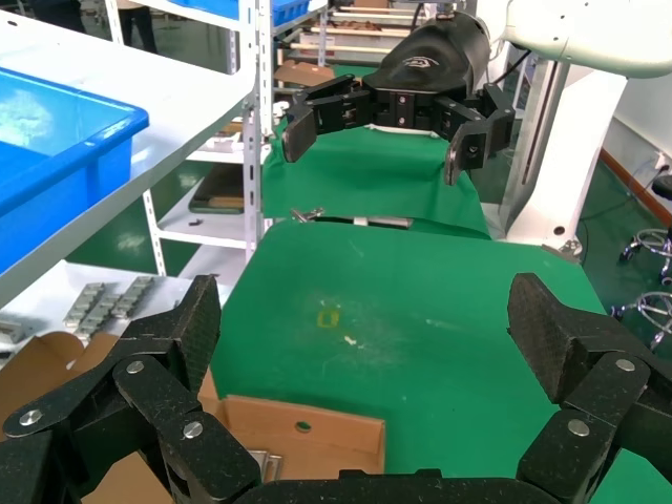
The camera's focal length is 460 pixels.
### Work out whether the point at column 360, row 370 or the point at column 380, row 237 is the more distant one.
point at column 380, row 237

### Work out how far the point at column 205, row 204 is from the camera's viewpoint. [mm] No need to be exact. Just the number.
1805

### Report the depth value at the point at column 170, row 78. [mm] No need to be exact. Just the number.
618

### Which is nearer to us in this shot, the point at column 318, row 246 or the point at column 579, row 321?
point at column 579, row 321

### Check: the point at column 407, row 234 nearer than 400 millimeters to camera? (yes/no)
No

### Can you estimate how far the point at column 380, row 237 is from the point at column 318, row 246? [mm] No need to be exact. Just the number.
125

